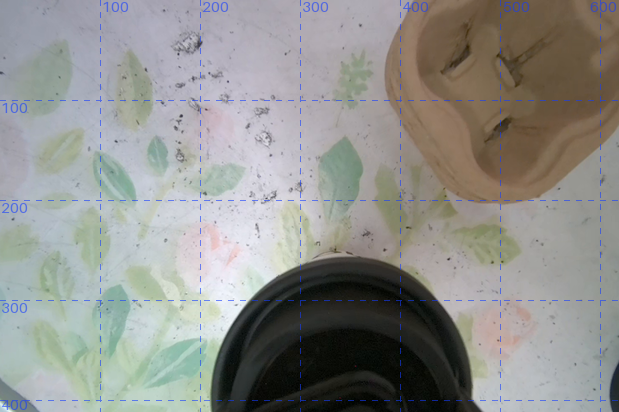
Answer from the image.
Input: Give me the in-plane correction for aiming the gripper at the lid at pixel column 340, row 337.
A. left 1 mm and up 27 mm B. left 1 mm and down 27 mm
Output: A
